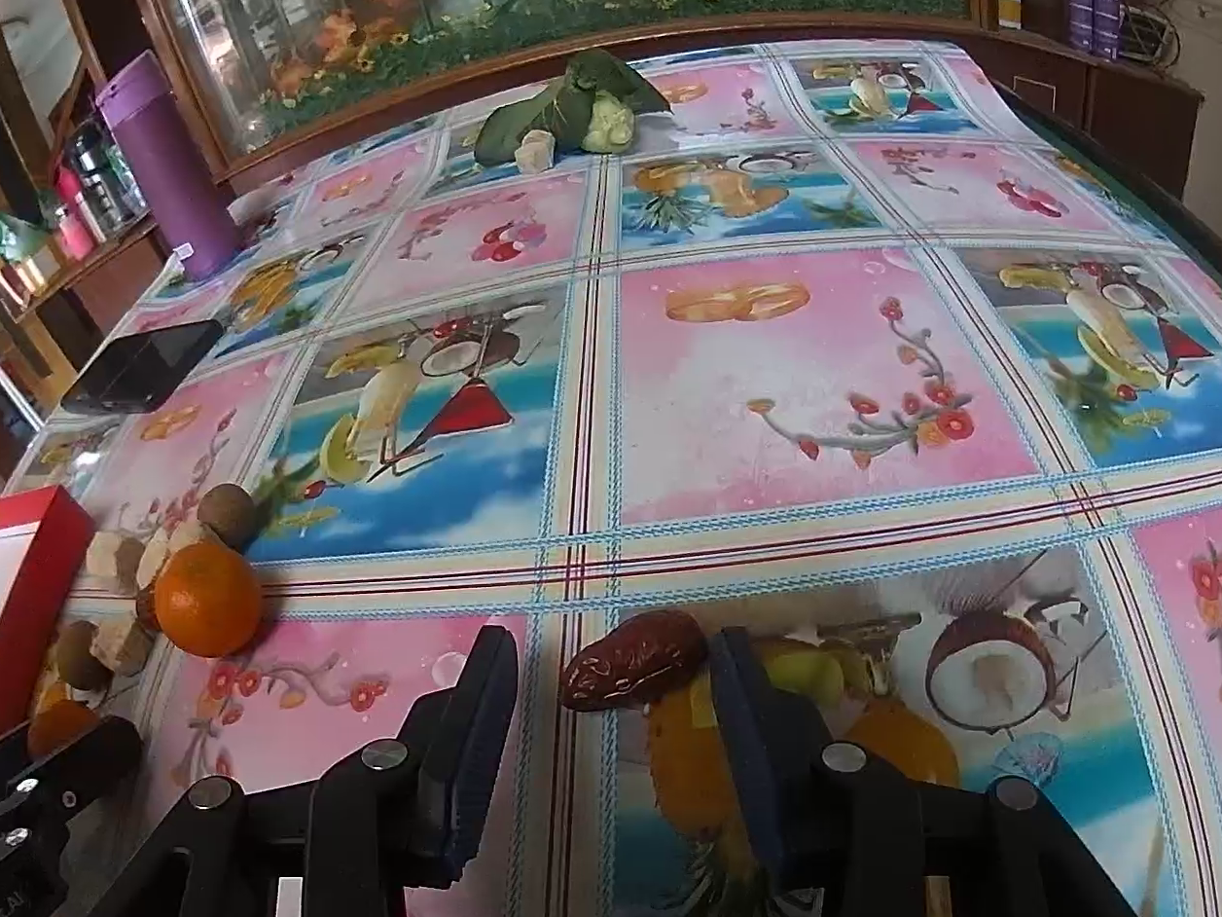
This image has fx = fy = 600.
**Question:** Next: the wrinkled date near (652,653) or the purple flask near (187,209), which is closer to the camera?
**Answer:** Pretty sure it's the wrinkled date.

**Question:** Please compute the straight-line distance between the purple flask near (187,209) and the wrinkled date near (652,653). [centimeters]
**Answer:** Close to 53 centimeters.

